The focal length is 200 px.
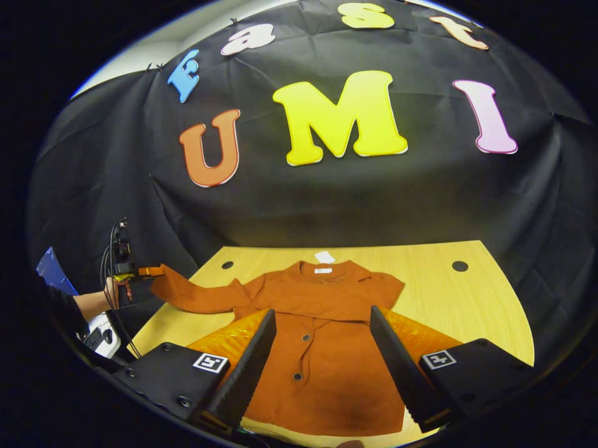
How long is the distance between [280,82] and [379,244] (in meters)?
0.736

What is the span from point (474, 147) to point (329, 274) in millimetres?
661

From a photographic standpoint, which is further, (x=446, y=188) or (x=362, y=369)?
(x=446, y=188)

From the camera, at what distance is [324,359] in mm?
317

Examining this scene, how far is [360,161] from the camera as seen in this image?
552mm

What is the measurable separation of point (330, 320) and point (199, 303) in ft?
1.379

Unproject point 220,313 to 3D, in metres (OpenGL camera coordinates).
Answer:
(-0.241, -0.299, -0.511)

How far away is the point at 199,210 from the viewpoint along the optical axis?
2.667 feet

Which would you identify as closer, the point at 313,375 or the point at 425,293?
the point at 313,375

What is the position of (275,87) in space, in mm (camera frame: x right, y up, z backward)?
(-95, 523, -525)

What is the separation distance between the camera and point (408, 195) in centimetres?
54.6

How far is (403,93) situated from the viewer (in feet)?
1.356

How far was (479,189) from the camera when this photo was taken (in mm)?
444

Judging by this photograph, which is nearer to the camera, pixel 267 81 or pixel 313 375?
pixel 313 375

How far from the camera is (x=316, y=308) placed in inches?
18.13

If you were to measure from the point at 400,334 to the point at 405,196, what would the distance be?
0.558 metres

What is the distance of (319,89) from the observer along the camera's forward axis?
1.619 feet
